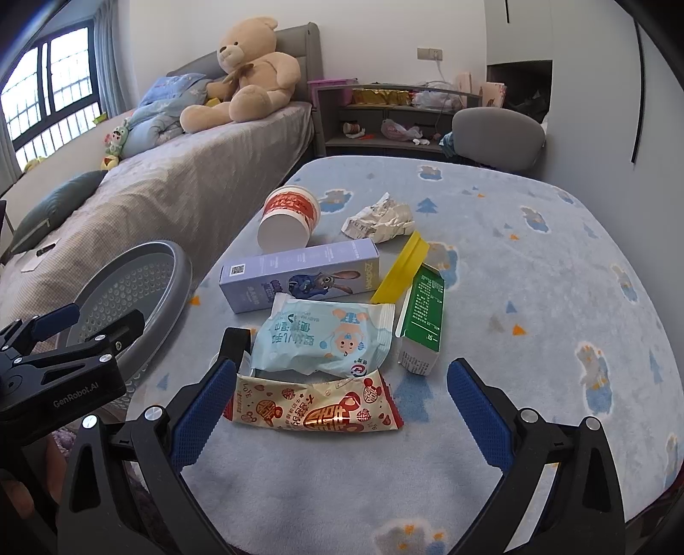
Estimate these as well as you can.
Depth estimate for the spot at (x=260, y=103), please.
36.5 inches

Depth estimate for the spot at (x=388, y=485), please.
5.3 inches

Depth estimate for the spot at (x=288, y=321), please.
7.8 inches

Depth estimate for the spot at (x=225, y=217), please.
33.8 inches

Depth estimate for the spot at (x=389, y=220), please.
11.8 inches

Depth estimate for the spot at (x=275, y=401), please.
6.5 inches

